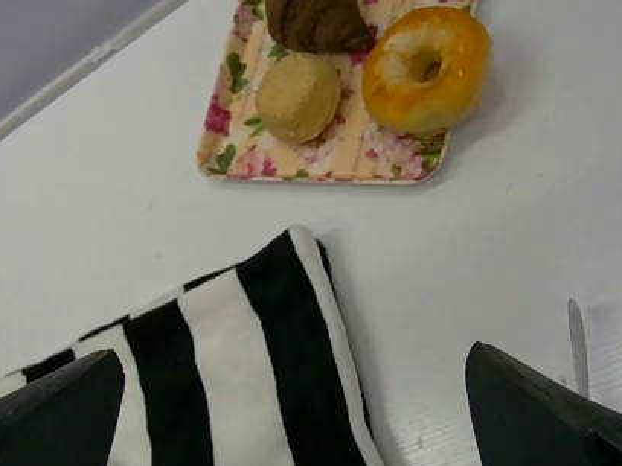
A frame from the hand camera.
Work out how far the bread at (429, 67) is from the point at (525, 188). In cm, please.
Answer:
9.9
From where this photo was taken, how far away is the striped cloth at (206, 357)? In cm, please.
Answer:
43.9
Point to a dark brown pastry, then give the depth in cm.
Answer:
(314, 9), 45.7 centimeters
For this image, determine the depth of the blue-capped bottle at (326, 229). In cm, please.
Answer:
Blue-capped bottle not visible.
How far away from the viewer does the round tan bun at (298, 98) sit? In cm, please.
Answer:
43.4
